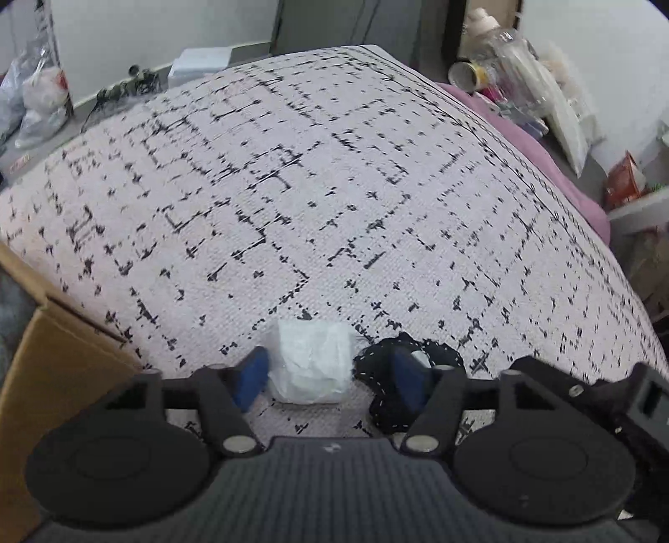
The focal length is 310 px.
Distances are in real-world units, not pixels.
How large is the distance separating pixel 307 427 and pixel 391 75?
374mm

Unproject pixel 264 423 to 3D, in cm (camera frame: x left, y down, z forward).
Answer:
(3.3, 7.2, 14.2)

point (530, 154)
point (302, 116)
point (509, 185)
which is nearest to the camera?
point (302, 116)

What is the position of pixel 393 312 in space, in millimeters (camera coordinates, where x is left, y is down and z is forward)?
(-38, 21, 186)

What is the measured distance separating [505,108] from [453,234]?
0.416 metres

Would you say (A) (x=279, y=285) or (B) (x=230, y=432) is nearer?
(B) (x=230, y=432)

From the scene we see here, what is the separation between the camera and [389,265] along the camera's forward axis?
201 millimetres

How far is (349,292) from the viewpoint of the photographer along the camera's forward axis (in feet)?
0.612

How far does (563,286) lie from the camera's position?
0.754ft

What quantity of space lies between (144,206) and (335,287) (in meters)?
0.139

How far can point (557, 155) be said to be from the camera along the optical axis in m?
0.438

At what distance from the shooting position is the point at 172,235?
0.175m

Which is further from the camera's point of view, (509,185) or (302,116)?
(509,185)

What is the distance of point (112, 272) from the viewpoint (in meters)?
0.156

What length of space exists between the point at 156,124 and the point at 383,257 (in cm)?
21.4

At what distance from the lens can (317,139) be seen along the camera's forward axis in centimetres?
23.5

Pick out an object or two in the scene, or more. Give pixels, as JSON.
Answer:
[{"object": "brown cardboard box", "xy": [54, 376]}]

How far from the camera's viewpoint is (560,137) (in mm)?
444
